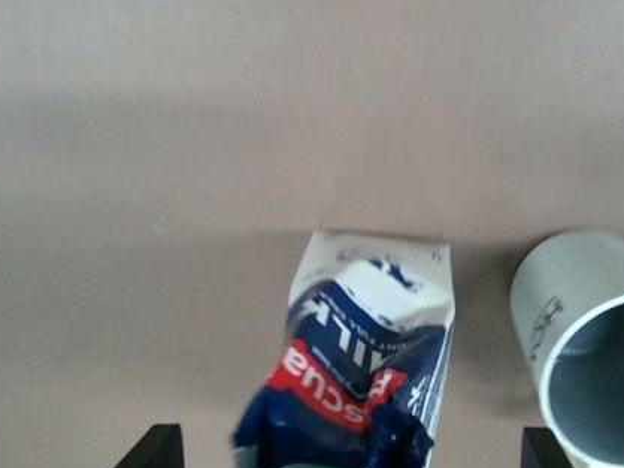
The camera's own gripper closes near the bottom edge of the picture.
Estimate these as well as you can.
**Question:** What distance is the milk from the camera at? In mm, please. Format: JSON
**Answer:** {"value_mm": 171}

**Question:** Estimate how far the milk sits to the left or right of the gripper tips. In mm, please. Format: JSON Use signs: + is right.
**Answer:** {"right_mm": -2}

